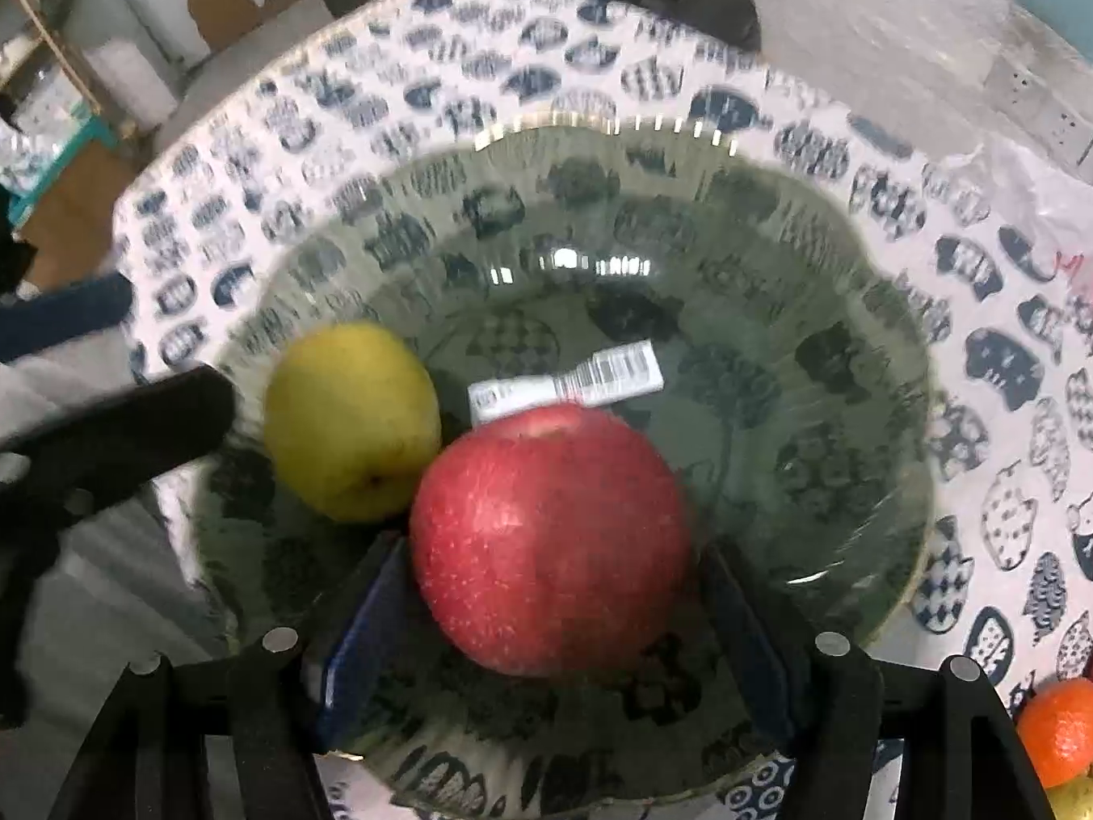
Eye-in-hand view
To get to the barcode label in this view, which way must the yellow-green pear slide, left or right? Format: JSON
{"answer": "right"}
Does the red apple need to move down or up in the image so that it reaches the barcode label? Format: JSON
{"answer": "up"}
Is the red apple under 83 millimetres across? Format: JSON
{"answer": true}
left or right: which way does the yellow-green pear go to reach the red apple? Format: JSON
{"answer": "right"}
Looking at the red apple, would the barcode label have to come closer to the camera or go farther from it to end up there? Format: JSON
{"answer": "closer"}
If the gripper picked up the yellow-green pear, would it bring it closer to the camera or farther from the camera to place it at the red apple? Format: JSON
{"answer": "closer"}
